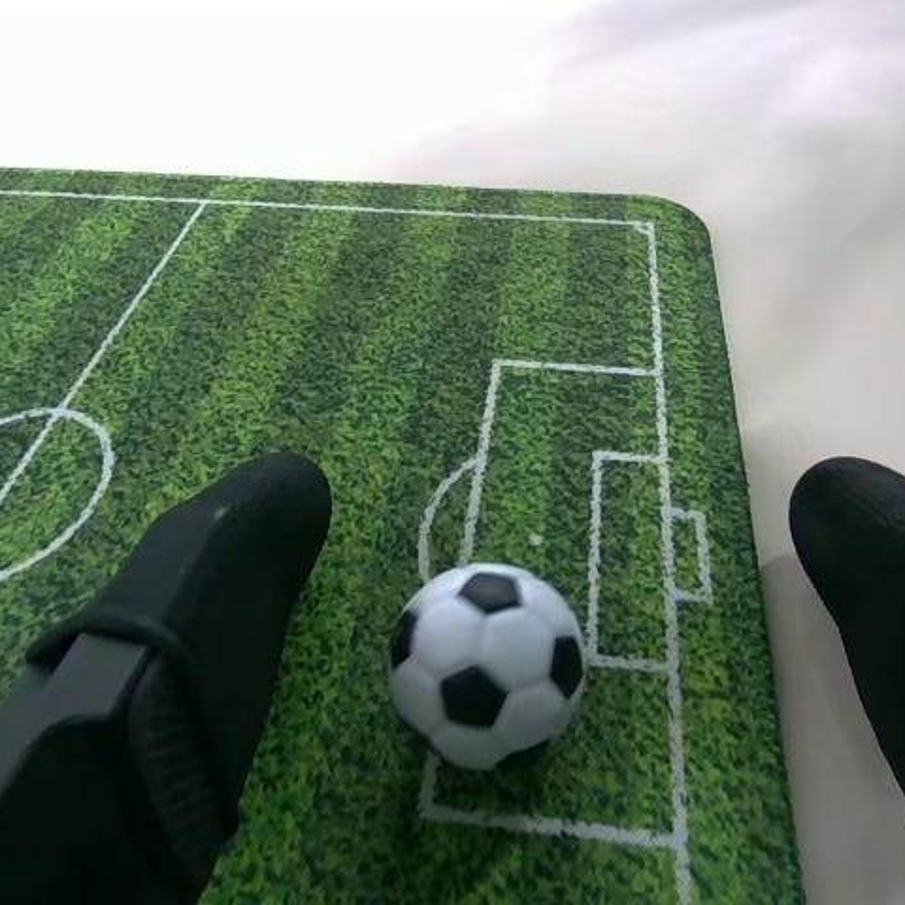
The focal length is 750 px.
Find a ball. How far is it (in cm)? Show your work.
Location: (485, 641)
Edges: (488, 564), (488, 768)
Size in the image = 768 - 564 = 204 px
True size ~ 2.2 cm
Depth = focal length * true size / size in the image = 750 * 2.2 / 204 = 8.1 cm
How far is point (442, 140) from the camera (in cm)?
20.4
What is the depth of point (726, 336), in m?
0.142
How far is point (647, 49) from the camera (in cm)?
24.7
